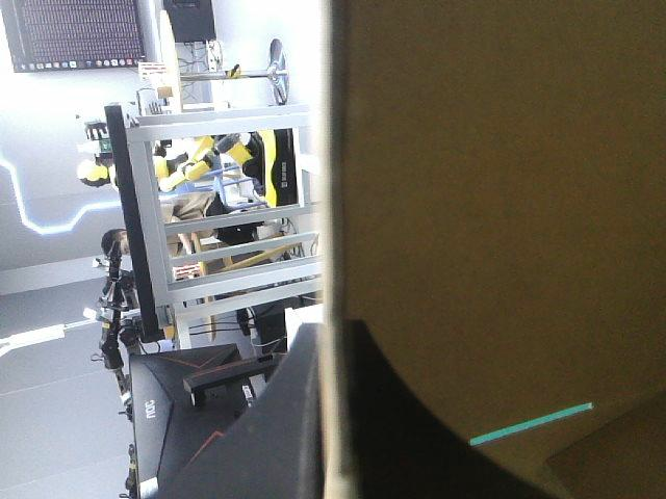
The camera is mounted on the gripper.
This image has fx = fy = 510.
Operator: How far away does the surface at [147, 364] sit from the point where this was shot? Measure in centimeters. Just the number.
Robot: 165.5
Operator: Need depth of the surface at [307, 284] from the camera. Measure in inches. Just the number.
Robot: 75.7
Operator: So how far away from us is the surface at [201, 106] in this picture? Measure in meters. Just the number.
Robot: 3.955
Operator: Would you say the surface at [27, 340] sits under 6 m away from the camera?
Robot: yes
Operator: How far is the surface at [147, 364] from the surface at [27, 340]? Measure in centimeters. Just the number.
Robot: 134.5
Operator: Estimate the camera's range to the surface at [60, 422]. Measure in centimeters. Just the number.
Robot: 324.5
